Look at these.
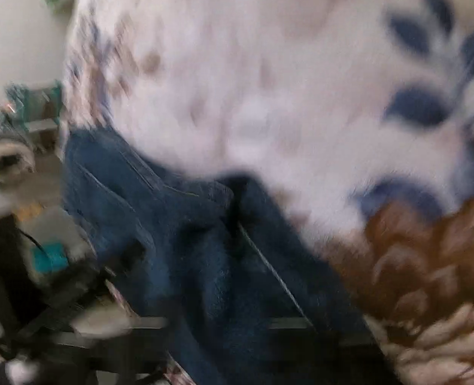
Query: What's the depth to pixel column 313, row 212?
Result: 11.1 cm
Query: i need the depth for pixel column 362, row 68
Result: 7.9 cm
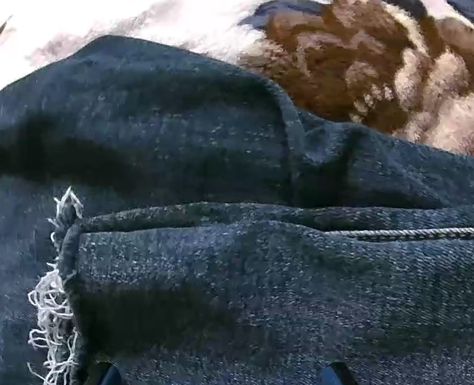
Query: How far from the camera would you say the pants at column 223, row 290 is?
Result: 9.2 cm
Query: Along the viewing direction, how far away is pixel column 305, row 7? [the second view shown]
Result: 14.8 cm
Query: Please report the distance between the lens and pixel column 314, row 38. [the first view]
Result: 8.9 cm
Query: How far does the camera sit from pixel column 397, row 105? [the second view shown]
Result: 12.7 cm
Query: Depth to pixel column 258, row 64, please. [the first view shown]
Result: 11.3 cm
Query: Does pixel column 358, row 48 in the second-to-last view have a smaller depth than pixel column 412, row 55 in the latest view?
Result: yes
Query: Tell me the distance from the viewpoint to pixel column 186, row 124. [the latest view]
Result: 12.0 cm
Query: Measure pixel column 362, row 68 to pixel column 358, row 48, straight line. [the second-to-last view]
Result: 1.0 cm
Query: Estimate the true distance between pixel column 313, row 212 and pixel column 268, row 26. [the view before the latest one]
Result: 10.2 cm
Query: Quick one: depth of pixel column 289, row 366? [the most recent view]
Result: 9.2 cm
